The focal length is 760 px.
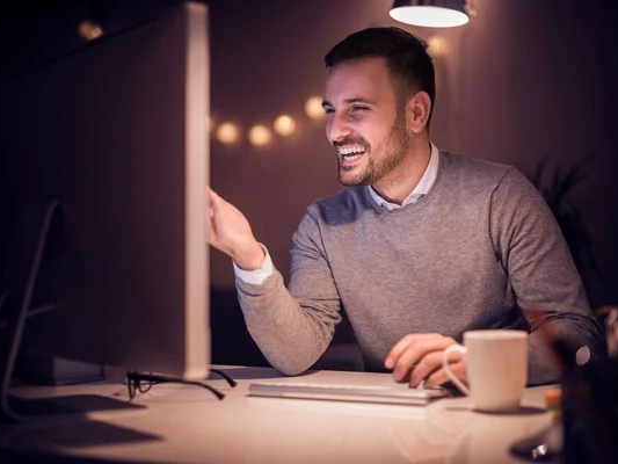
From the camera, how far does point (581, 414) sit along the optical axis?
762mm

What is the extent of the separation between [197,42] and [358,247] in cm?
129

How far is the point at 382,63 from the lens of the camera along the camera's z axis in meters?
2.29

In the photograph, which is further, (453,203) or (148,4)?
(148,4)

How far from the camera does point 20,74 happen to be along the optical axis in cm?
140

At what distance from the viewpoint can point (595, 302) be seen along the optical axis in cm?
250

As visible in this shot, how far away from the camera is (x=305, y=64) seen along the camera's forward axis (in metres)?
2.68

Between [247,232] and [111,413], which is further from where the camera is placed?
[247,232]

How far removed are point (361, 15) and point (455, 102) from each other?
17.7 inches

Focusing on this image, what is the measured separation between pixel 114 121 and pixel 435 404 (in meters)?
0.70

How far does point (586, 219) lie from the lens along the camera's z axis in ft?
8.24

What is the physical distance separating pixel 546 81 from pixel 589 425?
1946 mm

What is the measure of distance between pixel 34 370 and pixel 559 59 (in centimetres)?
188

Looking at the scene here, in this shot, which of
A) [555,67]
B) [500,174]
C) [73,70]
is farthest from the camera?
[555,67]

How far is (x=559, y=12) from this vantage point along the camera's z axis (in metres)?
2.51

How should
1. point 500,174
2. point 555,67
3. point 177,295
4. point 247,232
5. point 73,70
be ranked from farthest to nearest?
point 555,67 > point 500,174 > point 247,232 > point 73,70 > point 177,295

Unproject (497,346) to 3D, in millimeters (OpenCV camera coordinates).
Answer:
(291, 176, 1163)

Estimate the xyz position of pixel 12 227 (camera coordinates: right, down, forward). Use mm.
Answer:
(-538, -7, 1375)

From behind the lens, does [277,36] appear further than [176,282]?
Yes

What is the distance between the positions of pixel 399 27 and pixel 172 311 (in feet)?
6.28

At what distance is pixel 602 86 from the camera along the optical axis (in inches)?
97.4

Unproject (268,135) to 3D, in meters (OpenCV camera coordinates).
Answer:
(-0.15, -0.35, 2.71)

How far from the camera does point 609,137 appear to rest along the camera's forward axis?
2475mm
